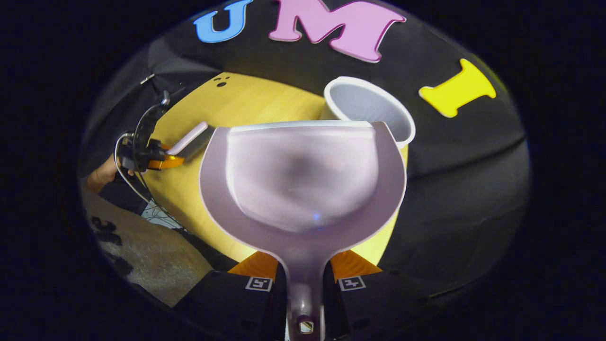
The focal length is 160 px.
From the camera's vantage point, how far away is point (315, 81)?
0.48 m

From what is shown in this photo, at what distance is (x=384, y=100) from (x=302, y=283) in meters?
0.45

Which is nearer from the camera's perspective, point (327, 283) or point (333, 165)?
point (327, 283)

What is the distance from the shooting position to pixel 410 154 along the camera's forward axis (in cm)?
55.0

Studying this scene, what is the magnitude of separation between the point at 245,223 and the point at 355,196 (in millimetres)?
118

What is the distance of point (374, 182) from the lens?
0.504 ft

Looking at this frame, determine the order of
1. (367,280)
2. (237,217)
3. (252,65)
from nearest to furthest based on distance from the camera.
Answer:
(367,280), (237,217), (252,65)

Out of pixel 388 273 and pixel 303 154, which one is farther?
pixel 303 154

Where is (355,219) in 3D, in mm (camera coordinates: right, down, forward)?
(52, 51, 141)

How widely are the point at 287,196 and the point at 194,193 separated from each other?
0.37 m

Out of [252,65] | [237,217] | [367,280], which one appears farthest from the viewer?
[252,65]

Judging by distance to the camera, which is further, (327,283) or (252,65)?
(252,65)

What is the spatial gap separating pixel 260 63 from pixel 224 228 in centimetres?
69.4

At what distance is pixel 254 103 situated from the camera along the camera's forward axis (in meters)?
0.52

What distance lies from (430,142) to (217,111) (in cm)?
86.1

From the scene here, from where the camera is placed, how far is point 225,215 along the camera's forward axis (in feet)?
0.41

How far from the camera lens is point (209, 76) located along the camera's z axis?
0.54 m

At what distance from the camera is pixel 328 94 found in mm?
250

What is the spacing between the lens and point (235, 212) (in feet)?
0.46

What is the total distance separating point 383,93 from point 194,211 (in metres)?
0.64

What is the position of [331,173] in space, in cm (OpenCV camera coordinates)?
(3.0, -0.1, 16.4)

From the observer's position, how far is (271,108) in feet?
1.70

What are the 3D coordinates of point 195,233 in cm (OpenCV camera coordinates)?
(-30.6, 19.1, 31.6)
